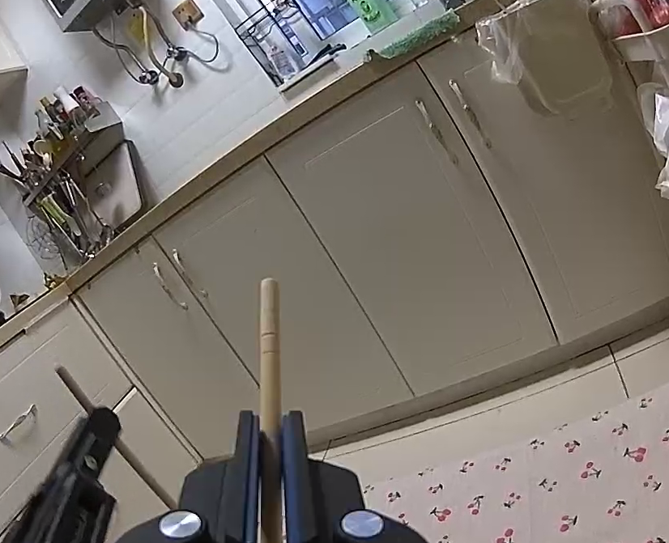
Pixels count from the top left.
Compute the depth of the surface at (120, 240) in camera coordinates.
120.7 cm.
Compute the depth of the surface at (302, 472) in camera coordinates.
9.4 cm.
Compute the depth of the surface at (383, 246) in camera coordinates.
105.2 cm.
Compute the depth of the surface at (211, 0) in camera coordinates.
142.5 cm.
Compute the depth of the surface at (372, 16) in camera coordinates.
136.3 cm.
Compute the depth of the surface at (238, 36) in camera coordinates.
146.3 cm.
